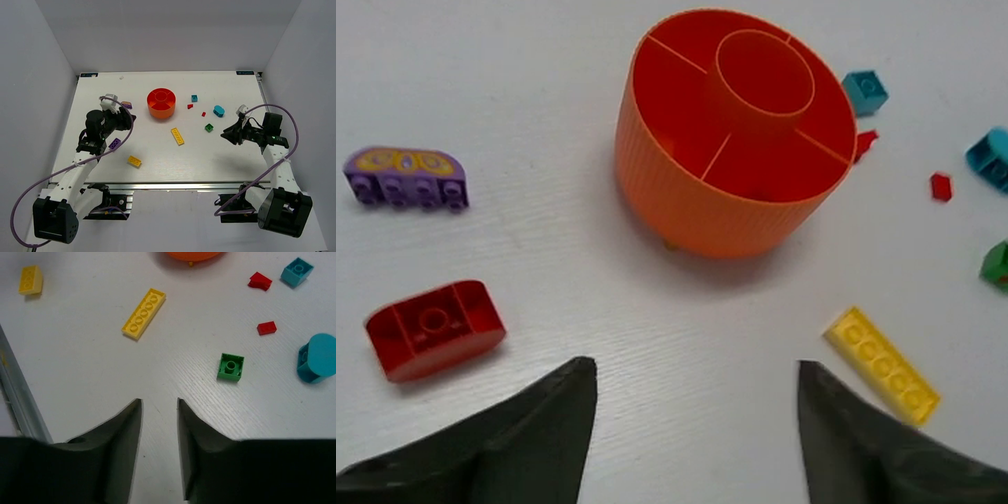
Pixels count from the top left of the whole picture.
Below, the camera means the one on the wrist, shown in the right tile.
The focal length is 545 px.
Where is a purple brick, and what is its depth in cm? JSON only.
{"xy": [407, 179], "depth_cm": 31.3}
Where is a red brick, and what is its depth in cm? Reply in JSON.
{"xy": [434, 328], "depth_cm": 28.1}
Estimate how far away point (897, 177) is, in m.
0.488
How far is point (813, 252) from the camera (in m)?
0.426
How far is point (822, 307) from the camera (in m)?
0.409
